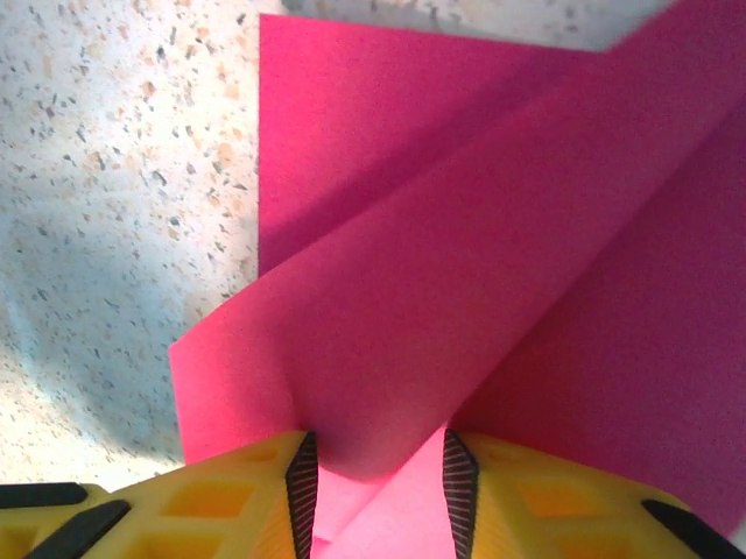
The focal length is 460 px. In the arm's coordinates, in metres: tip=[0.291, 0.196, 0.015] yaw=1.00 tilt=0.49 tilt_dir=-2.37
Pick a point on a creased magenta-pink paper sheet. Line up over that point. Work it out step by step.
Creased magenta-pink paper sheet: pixel (462, 189)
Going straight down, the gripper lands at: (382, 452)
Gap right in the picture ≈ 0.013 m
Gap up in the picture ≈ 0.054 m
Picture right, in the arm's axes = (cos(yaw), sin(yaw)) = (cos(1.00), sin(1.00)) = (0.540, 0.841)
Picture up, in the arm's axes = (-sin(yaw), cos(yaw)) = (-0.841, 0.540)
Move = gap right · picture right + gap up · picture up = 0.013 · (0.540, 0.841) + 0.054 · (-0.841, 0.540) = (-0.038, 0.040) m
Goal = tip + move = (0.291, 0.196) + (-0.038, 0.040) = (0.253, 0.236) m
Length of the move = √((-0.038)² + 0.040²) = 0.055 m
Lined up already (within 0.02 m)? 0.055 ≥ 0.02, so no
